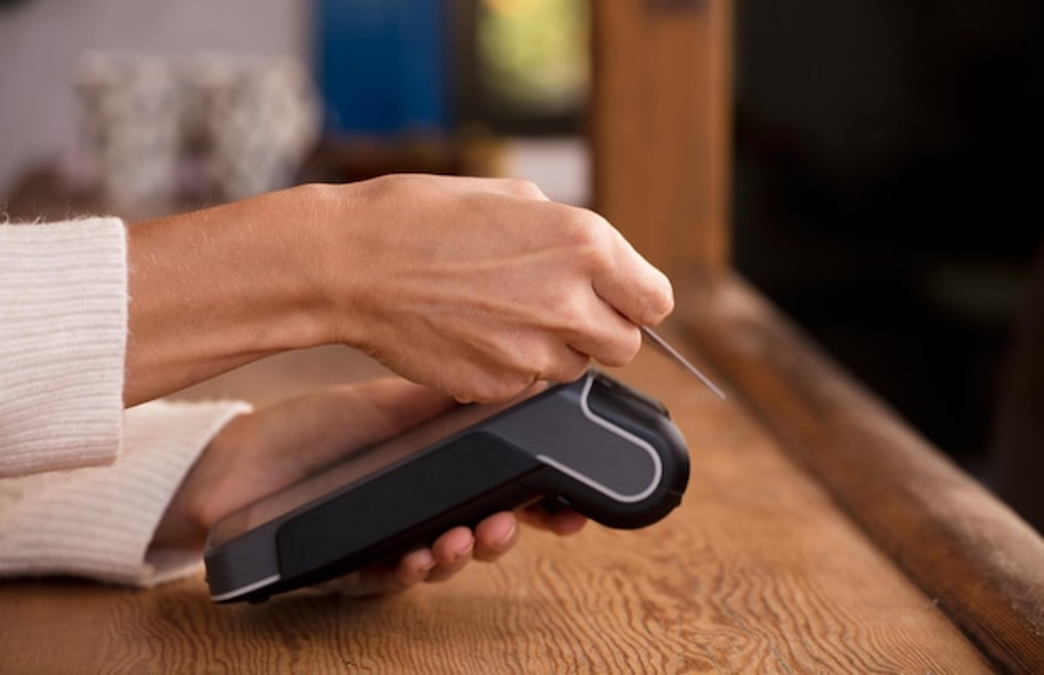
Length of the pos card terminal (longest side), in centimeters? 16.8
